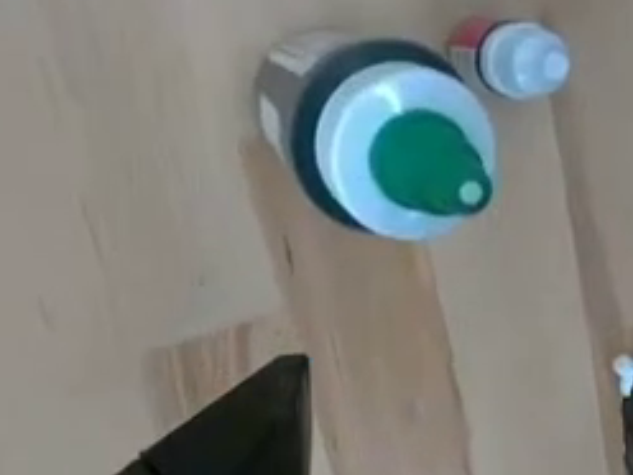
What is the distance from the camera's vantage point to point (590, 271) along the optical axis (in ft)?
0.80

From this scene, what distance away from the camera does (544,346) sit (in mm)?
248

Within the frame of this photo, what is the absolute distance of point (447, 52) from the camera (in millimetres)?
219

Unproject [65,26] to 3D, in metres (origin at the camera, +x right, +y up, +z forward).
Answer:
(-0.059, 0.050, 0.205)

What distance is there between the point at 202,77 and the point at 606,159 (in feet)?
0.38

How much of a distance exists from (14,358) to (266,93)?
0.10 meters

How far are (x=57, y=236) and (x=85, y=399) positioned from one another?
0.150 ft

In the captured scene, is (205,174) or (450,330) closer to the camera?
(205,174)

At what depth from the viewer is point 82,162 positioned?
21.3 centimetres

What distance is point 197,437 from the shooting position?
0.08 meters

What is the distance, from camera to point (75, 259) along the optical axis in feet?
0.72

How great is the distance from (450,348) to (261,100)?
0.09 m

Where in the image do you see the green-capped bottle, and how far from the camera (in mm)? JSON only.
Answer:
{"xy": [394, 169], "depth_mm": 122}

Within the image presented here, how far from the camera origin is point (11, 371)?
0.22m

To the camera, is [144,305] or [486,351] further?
[486,351]

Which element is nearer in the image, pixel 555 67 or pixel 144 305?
pixel 555 67

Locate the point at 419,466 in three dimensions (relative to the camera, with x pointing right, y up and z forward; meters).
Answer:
(0.032, -0.070, 0.251)

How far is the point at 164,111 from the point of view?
8.38 inches
